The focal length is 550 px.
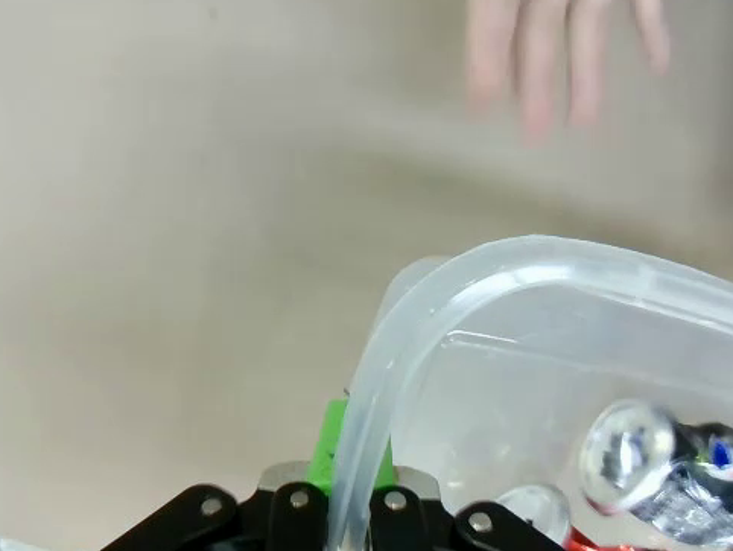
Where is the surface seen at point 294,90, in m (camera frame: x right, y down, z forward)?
(-0.043, -0.115, 0.327)

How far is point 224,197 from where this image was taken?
33.5 centimetres

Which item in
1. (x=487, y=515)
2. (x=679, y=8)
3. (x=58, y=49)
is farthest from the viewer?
(x=679, y=8)

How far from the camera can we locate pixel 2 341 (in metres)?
0.335

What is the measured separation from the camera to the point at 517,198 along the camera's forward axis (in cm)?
35.7

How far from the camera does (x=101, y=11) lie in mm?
301

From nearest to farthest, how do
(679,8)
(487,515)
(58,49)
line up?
(487,515)
(58,49)
(679,8)

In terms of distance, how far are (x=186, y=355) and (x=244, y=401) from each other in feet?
0.166

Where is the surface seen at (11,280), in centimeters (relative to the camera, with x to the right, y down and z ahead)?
(-24.6, 0.1, 32.8)

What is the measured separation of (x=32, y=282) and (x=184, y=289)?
0.366 ft

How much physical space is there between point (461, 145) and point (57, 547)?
17.68 inches

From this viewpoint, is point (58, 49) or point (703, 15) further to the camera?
point (703, 15)

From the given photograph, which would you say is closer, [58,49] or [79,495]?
[58,49]

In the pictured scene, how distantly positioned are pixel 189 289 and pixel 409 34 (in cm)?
21.7

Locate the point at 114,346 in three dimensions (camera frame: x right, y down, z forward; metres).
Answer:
(-0.171, 0.047, 0.346)

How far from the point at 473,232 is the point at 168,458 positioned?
26.8 cm

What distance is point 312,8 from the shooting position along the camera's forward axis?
31.8cm

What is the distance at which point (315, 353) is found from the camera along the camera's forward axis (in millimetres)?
362

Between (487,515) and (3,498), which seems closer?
(487,515)

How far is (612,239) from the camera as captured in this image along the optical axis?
0.370 metres

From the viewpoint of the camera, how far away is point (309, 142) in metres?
0.334

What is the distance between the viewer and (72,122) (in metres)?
0.313

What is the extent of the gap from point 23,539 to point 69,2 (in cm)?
42.9
